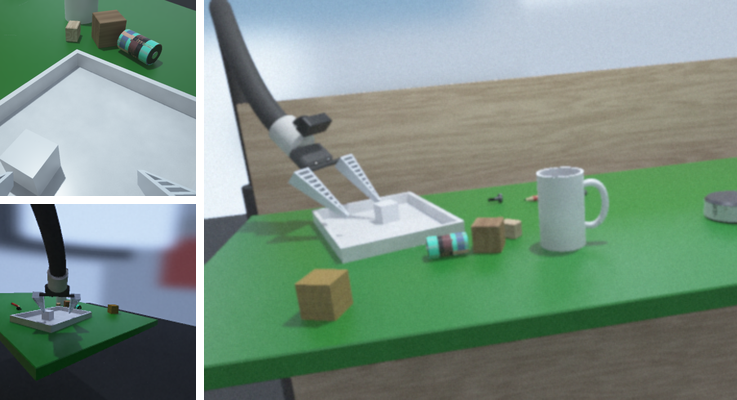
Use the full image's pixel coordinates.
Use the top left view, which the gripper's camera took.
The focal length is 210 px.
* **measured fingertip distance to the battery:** 23.1 cm
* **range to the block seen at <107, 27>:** 33.4 cm
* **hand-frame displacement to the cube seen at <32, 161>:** left 3.4 cm / up 1.0 cm / forward 0.8 cm
